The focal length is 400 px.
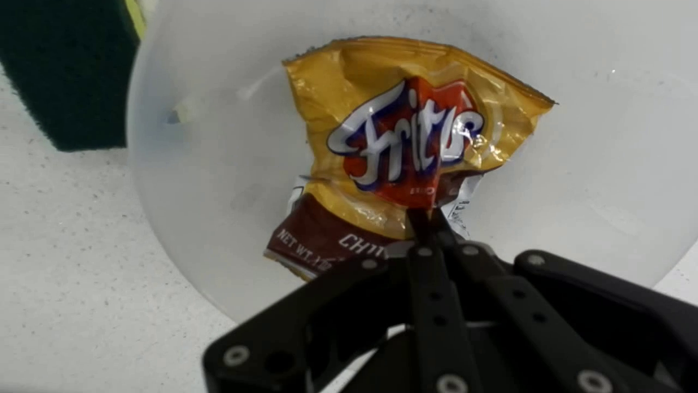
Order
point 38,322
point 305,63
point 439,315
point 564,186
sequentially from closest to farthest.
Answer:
1. point 439,315
2. point 305,63
3. point 564,186
4. point 38,322

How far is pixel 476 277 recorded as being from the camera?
110 mm

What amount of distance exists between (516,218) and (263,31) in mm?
180

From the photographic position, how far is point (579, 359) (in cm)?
7.4

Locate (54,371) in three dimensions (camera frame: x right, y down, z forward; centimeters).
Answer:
(-26.8, 16.2, 35.9)

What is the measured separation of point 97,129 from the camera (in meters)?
0.204

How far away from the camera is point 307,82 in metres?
0.157

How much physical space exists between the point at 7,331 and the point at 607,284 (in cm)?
42.8

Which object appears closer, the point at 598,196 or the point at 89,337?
the point at 598,196

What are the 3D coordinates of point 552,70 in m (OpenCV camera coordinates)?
(0.099, -0.060, 0.197)

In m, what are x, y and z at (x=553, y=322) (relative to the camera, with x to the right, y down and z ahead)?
(0.043, 0.028, 0.084)

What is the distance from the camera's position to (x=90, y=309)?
311 mm

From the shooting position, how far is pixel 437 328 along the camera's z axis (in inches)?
3.29

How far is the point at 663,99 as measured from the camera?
203 mm

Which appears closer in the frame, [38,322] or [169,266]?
[169,266]

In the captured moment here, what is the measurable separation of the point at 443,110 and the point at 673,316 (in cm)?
9.3

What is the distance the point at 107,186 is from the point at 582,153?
28.2 centimetres

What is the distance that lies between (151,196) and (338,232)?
0.240 ft

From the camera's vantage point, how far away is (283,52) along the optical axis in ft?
0.647

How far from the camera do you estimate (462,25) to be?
0.188 m

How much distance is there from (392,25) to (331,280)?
0.132m

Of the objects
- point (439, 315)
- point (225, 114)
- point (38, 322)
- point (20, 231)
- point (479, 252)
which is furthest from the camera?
point (38, 322)
